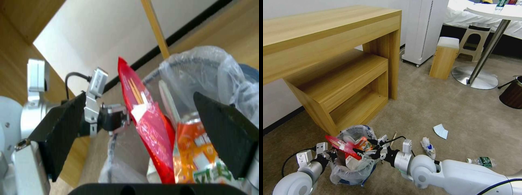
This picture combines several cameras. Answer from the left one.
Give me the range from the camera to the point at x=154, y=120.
Estimated at 216 mm.
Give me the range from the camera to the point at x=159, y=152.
Estimated at 203 mm.
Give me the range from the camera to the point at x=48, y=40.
Estimated at 1031 mm.
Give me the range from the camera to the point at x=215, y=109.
Estimated at 92 mm.
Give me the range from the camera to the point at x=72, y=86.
Estimated at 1209 mm.
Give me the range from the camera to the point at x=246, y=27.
Estimated at 528 mm.
